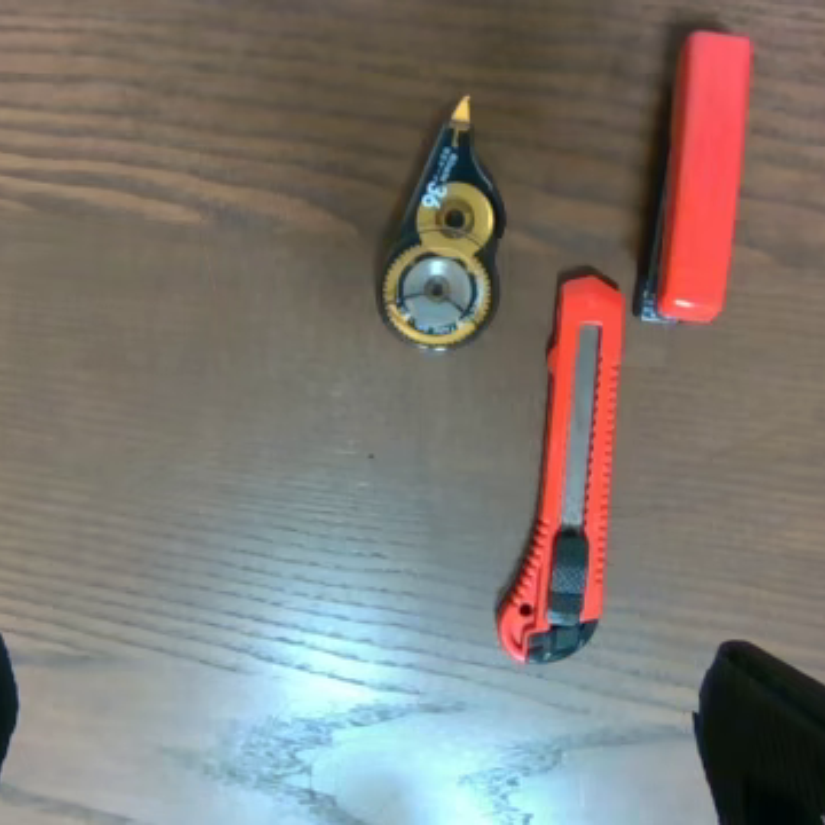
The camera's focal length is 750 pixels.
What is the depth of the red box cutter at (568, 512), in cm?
28.5
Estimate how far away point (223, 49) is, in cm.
30.3
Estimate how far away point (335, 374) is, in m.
0.299
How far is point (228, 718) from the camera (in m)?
0.304
